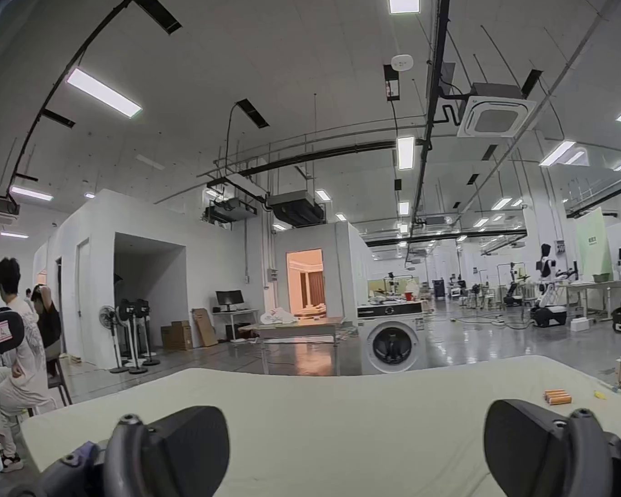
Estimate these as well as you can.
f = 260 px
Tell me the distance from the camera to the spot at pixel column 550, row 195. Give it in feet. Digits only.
16.3
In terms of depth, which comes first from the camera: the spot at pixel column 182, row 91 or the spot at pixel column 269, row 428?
spot at pixel column 269, row 428
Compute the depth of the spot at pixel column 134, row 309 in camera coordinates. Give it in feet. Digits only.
12.3
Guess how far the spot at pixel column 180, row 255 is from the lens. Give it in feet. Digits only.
19.2
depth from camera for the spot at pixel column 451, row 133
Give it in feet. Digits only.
20.8
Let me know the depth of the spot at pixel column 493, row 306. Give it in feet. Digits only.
22.0
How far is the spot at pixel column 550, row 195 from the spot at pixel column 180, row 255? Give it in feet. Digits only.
32.4
